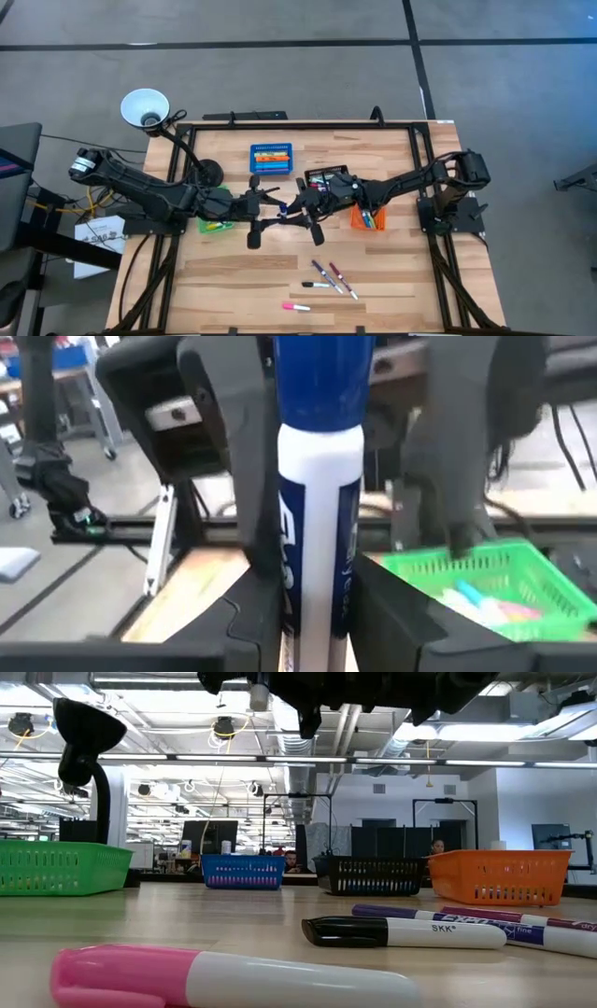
> Find out if the marker at (317, 459) is farther than 0.1 m from the camera
Yes or no?
no
> Please report the distance between the lens and point (119, 534). (Unit: metres)
0.622
> Tell me the distance from the camera to point (228, 385). (Unit: metres)
0.112
> Which has the lower depth value, point (2, 373) or point (449, 614)?
point (449, 614)
> Let me know the depth of point (43, 387). (Unit: metres)
0.599
> Depth reading at point (246, 625) in metres?
0.063
